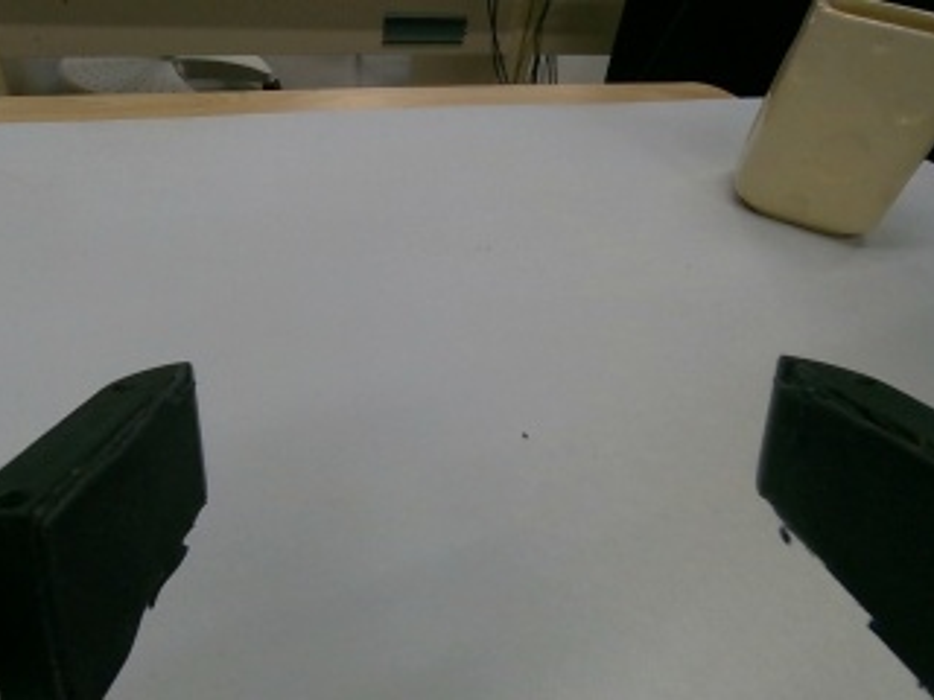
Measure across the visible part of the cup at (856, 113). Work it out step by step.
Physical span ≈ 8.6 cm
Endpoints: (777, 71), (926, 150)
Span in pixels = √((926 - 777)² + (150 - 71)²) = 169 px
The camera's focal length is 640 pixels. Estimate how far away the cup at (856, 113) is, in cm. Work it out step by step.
Depth = focal length · physical span / span in pixels = 640 · 8.6 / 169 = 32.6 cm
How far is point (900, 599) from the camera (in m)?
0.070
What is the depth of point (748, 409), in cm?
24.6
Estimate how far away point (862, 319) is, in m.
0.306
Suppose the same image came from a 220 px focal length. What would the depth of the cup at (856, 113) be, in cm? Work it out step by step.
Depth = focal length · physical span / span in pixels = 220 · 8.6 / 169 = 11.2 cm
